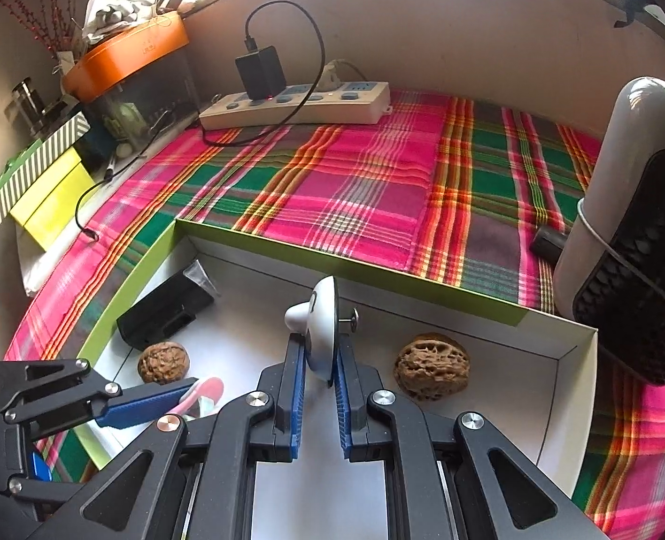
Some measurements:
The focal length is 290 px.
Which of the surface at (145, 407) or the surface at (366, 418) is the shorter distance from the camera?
the surface at (366, 418)
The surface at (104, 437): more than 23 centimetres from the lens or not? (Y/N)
N
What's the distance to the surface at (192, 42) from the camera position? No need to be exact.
35 centimetres
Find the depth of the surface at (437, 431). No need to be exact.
7 centimetres
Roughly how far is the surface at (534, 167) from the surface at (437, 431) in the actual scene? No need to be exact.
24 centimetres
